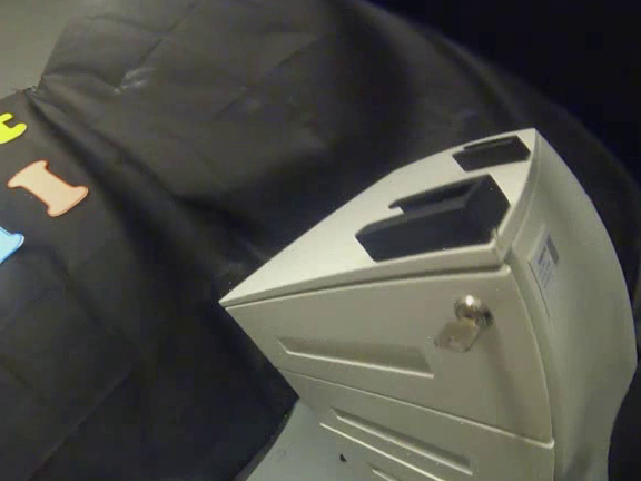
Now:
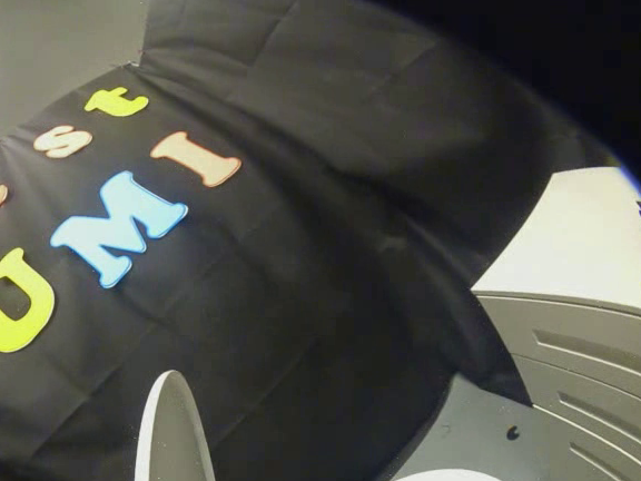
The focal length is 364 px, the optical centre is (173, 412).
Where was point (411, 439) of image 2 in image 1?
[247, 463]
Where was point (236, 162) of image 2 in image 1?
[83, 191]
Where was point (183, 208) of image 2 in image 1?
[19, 239]
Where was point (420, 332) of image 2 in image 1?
[255, 356]
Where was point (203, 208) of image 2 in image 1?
[39, 239]
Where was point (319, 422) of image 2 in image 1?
[142, 447]
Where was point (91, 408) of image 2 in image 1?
out of view
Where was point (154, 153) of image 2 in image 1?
[11, 182]
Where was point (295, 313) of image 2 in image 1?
[116, 340]
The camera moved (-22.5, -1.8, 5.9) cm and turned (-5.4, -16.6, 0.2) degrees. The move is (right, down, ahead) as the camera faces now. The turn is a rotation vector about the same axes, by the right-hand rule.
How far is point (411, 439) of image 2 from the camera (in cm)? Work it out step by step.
Match in image 1: (247, 463)
Lens distortion: too large to triangulate
Depth by eye ≈ 113.3 cm
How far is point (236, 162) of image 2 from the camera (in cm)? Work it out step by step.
Match in image 1: (83, 191)
Lens distortion: too large to triangulate
Depth by eye ≈ 91.7 cm
